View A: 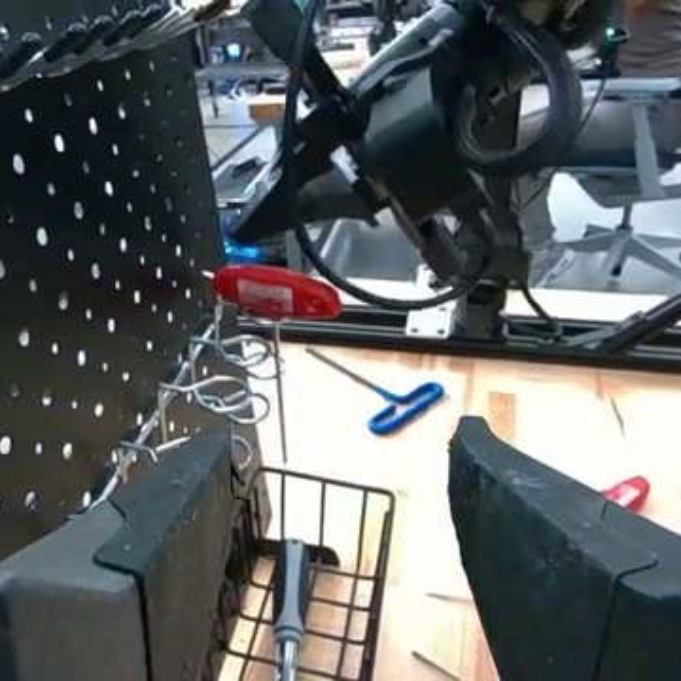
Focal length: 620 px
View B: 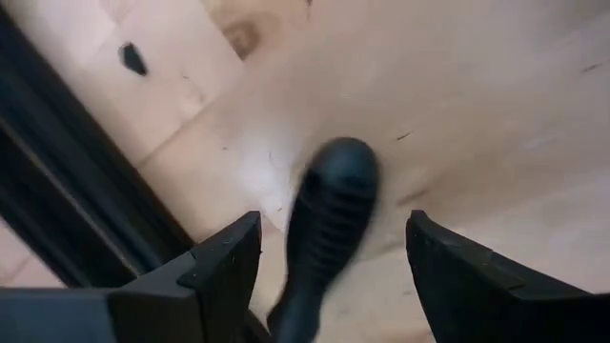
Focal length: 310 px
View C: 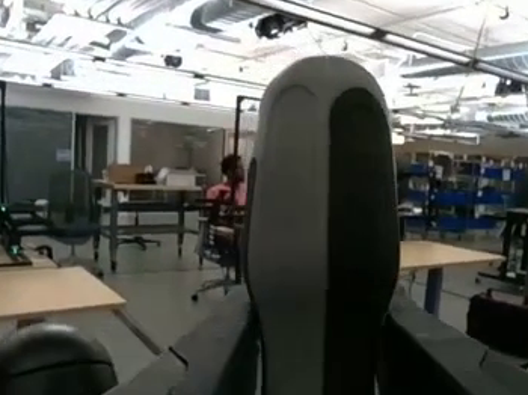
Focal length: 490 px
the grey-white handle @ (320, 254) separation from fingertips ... 3.5 centimetres
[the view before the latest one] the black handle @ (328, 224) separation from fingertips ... 0.4 centimetres
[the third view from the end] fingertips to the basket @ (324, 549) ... 39.7 centimetres
